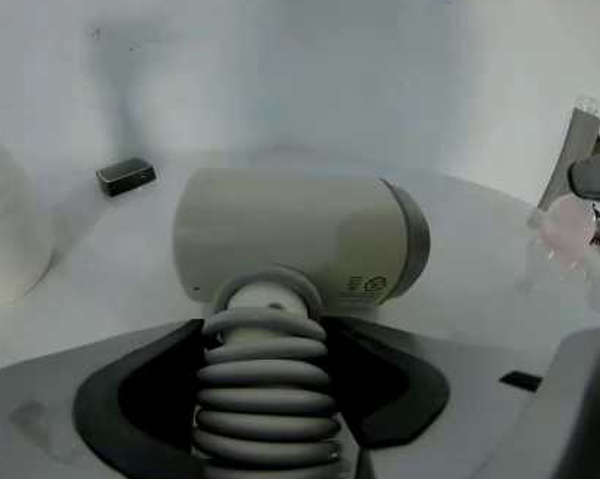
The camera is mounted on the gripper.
Input: how far is it the small black box at (128, 175) to pixel (275, 32)
In metres, please.
Output: 0.292 m
Input: how far is it pixel (338, 72) to pixel (226, 258)
In metres, please.
Output: 0.360 m
Input: how far is it pixel (297, 248) to pixel (194, 18)
In metres, please.
Output: 0.355 m
Input: how far is it pixel (271, 338) to pixel (82, 70)
In metres, please.
Output: 0.443 m
Input: Less than 0.5 m from the camera: is that where pixel (275, 32) is?
Output: yes
Input: How far back from the lens is the small black box at (128, 175) in metres?
Output: 0.206 m
Input: depth of pixel (297, 248)
In metres, please.
Output: 0.101 m
Input: When you look at this picture and think about how far things are from the camera, which would you say is nearer, pixel (226, 258) or pixel (194, 18)?
Output: pixel (226, 258)
